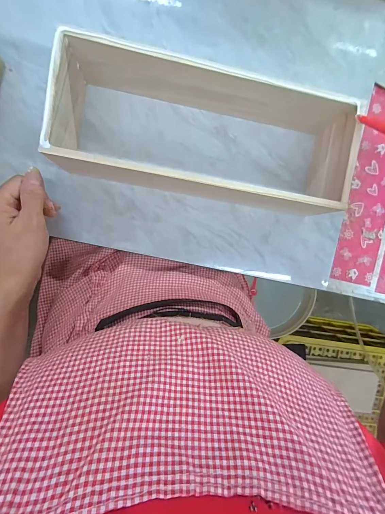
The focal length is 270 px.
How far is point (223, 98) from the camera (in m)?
0.282
